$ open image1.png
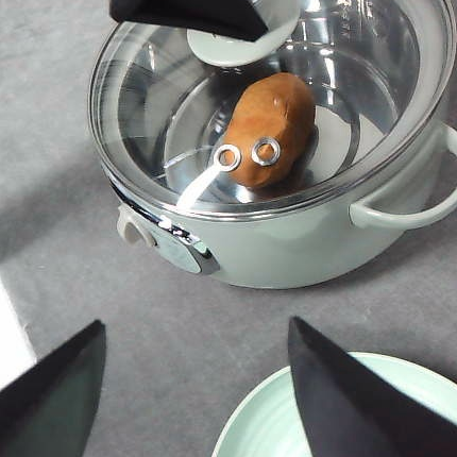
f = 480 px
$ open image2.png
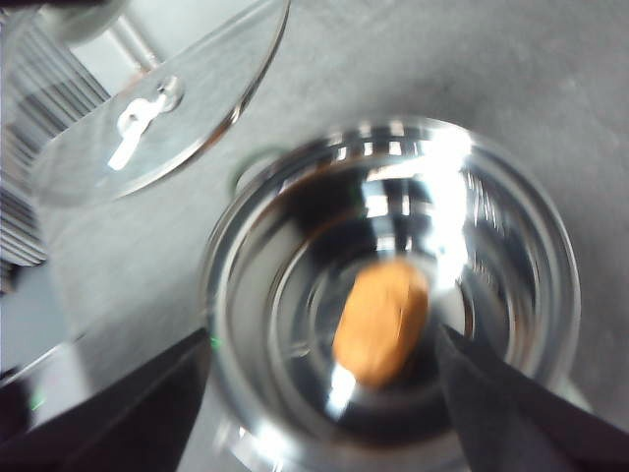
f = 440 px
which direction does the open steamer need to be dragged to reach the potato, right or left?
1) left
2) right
2)

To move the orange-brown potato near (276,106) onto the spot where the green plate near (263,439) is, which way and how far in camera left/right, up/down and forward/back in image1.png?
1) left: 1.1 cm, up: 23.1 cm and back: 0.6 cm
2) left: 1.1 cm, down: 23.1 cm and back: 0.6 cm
2)

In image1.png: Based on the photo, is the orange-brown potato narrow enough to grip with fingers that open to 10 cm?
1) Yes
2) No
1)

